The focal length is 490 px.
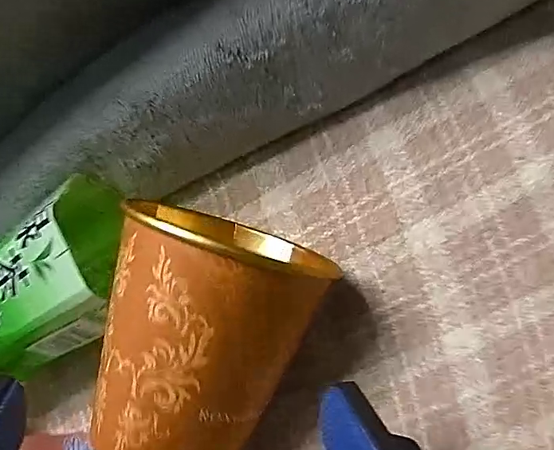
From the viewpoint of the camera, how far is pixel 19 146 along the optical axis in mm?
196

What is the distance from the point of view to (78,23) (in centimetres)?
16.2

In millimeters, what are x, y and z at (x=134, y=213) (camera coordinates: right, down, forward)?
(-37, -3, 124)

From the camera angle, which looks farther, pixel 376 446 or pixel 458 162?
pixel 458 162

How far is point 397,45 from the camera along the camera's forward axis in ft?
0.515

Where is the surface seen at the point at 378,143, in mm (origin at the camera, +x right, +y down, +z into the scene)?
(39, -30, 180)

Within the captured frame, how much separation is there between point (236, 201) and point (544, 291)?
12.4 cm

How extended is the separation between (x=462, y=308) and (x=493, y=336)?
1.5cm

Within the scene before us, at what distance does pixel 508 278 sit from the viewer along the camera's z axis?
152 millimetres

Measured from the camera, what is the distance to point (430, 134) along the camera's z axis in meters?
0.172

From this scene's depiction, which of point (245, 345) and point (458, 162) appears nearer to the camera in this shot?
point (245, 345)

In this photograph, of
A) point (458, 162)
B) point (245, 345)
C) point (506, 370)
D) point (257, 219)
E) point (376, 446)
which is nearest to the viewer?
point (376, 446)

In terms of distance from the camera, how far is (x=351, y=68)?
6.45 inches

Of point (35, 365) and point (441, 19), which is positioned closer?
point (441, 19)

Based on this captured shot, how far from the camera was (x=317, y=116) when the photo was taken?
0.183 m

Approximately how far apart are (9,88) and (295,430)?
177 millimetres

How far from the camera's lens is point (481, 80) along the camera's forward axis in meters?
0.167

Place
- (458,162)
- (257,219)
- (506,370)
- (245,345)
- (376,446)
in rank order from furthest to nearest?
(257,219) > (458,162) > (506,370) > (245,345) > (376,446)

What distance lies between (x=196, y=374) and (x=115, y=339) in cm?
2.7

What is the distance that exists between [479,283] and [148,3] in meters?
0.153

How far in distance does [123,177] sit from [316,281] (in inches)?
3.86

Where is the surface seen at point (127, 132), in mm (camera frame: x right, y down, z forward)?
(-55, -35, 175)

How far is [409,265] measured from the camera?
0.167 meters
